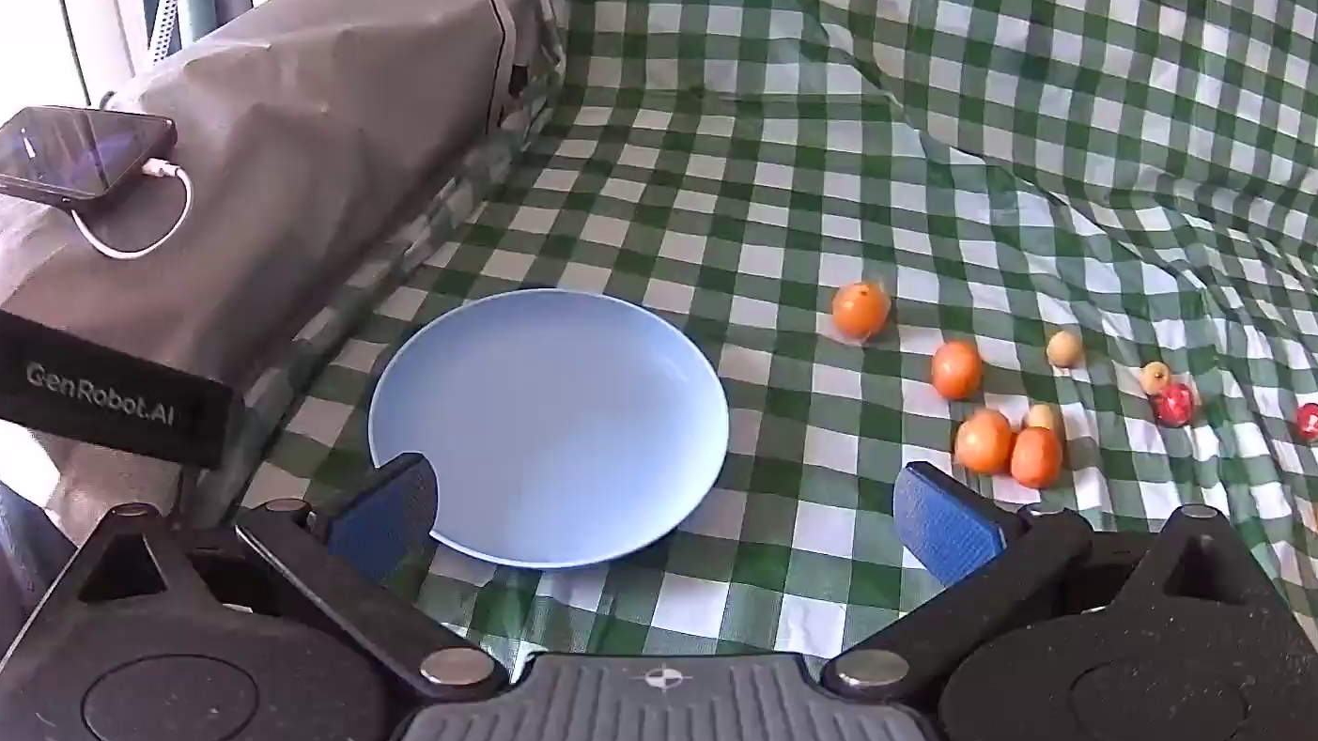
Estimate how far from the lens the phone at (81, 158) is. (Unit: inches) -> About 10.8 in
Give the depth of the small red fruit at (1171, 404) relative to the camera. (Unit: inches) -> About 16.0 in
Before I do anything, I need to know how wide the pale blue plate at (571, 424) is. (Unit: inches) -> About 7.5 in
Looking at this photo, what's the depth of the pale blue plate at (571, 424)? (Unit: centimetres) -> About 38.3 cm
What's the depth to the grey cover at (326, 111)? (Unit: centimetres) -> About 40.4 cm
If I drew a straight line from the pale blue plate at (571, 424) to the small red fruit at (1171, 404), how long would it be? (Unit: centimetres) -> About 41.6 cm
